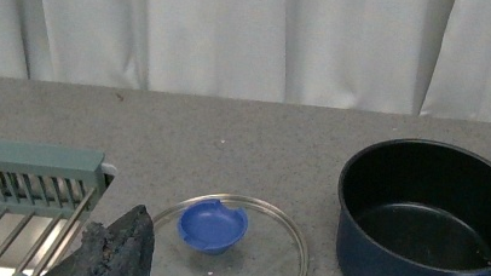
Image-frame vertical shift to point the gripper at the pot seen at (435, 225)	down
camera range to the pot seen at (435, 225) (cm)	51.0
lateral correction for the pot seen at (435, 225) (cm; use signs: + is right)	12.8
